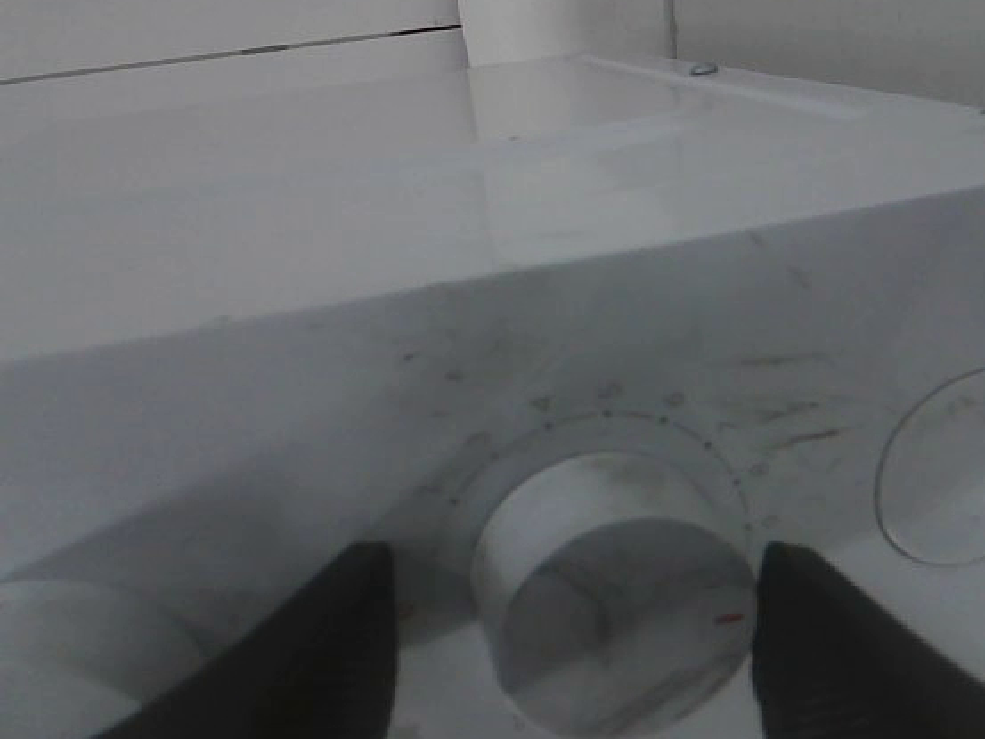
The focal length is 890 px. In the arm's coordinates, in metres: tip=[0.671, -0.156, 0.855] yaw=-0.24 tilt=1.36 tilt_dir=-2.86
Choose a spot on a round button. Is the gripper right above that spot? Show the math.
Round button: pixel (975, 463)
Going straight down, the gripper lands at: (571, 611)
Error right in the image ~ -0.011 m, after correcting for the viewing angle (in raw pixels, the point is right of the landing spot)
Error up in the image ~ -0.003 m
Image right, in the arm's axes = (cos(yaw), sin(yaw)) = (cos(-0.24), sin(-0.24)) = (0.971, -0.238)
Image up, in the arm's axes = (-sin(yaw), cos(yaw)) = (0.238, 0.971)
Move = error right * image right + error up * image up = -0.011 * (0.971, -0.238) + (-0.003) * (0.238, 0.971) = (-0.011, 0.000) m
Target = tip + move = (0.671, -0.156) + (-0.011, 0.000) = (0.660, -0.156) m
Distance to move = sqrt((-0.011)**2 + 0.000**2) = 0.011 m
Lined up (within 0.02 m)? 0.011 < 0.02, so yes
